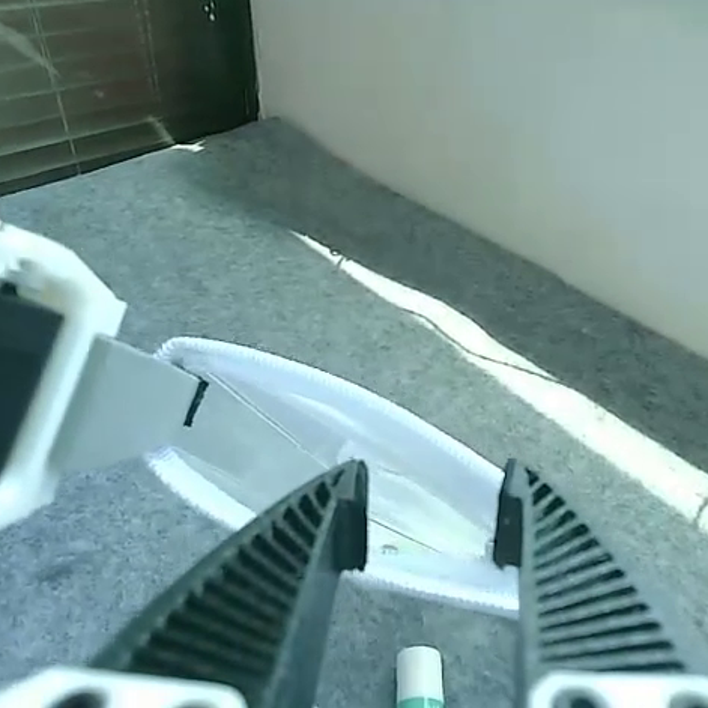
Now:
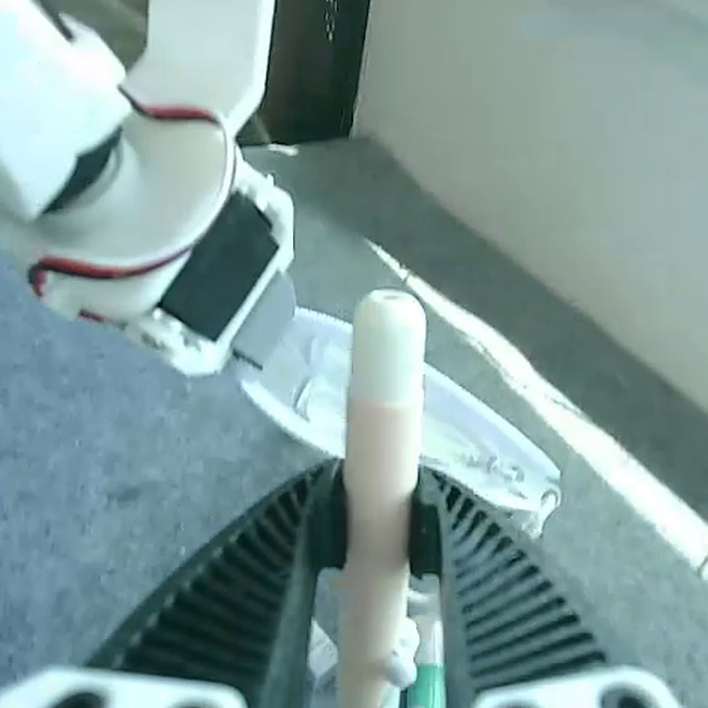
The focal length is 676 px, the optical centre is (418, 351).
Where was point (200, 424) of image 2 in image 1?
[132, 474]
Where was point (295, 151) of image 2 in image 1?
[200, 147]
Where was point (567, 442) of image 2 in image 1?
[536, 410]
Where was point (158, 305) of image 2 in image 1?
out of view
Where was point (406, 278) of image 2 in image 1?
[339, 264]
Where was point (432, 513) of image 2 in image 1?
on the gripper
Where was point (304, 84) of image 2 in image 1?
[196, 73]
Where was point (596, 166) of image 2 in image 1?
[515, 104]
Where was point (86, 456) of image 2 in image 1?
[8, 537]
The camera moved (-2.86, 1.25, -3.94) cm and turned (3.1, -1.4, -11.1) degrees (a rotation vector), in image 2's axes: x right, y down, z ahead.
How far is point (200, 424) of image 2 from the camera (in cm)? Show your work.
In image 1: (132, 474)
Lens distortion: small
Without the rotation = (132, 474) rotated by (-3.1, 1.4, 11.1) degrees = (127, 454)
Parallax in x = 127 − 200 = -73 px
Pixels from centre = 127 − 418 = -291 px
Depth = (focal length × move right − pixels from centre × move ahead) ÷ parallax = (676 × (-2.86) − (-291) × (-3.94)) ÷ (-73) = (-1933.36 − 1146.54) ÷ (-73) = -3079.9 ÷ (-73) = 42.2 cm
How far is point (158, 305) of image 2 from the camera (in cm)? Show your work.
In image 1: out of view, so can't triangulate
Depth ≈ 15.9 cm
